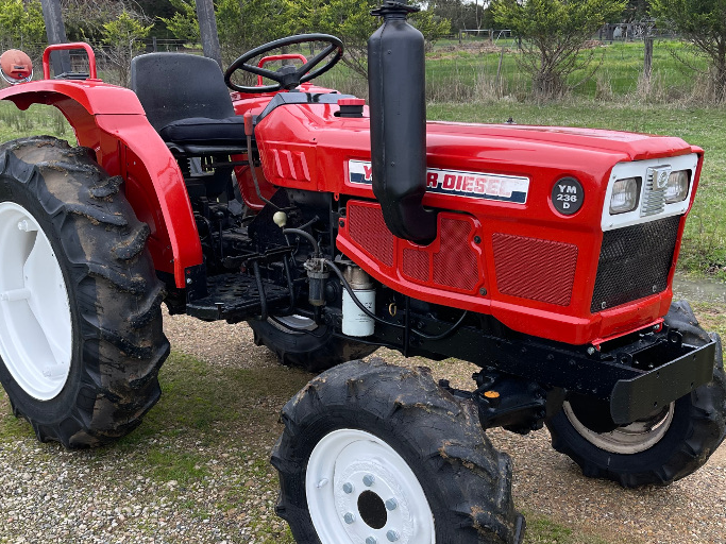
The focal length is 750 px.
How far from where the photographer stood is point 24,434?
10.7 ft

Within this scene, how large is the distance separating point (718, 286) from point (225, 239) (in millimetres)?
3396

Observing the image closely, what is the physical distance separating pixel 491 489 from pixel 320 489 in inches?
22.9

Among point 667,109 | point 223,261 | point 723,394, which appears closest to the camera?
point 723,394

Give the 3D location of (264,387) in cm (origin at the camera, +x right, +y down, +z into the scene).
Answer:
(-49, 57, 375)

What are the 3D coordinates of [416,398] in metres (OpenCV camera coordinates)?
(0.14, 0.34, 2.00)

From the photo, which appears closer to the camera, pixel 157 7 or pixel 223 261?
pixel 223 261

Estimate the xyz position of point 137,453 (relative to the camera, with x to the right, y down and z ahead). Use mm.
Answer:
(-930, 749, 3114)

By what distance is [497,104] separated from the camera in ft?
48.3

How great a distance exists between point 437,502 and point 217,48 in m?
4.90

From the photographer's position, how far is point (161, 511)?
2710 millimetres

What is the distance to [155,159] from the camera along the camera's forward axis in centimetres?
290

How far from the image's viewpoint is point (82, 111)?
10.3 feet

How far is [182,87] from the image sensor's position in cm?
350

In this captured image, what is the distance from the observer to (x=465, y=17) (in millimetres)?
39938

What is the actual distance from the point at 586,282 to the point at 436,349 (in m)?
0.64

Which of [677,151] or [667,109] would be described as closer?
[677,151]

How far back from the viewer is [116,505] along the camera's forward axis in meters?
2.75

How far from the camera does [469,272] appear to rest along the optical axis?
2.28 meters

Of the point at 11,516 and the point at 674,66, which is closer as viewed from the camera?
the point at 11,516

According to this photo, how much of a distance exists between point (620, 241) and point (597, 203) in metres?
0.21

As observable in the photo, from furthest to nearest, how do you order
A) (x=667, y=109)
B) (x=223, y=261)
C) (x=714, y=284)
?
(x=667, y=109) → (x=714, y=284) → (x=223, y=261)

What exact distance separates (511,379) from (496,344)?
143mm
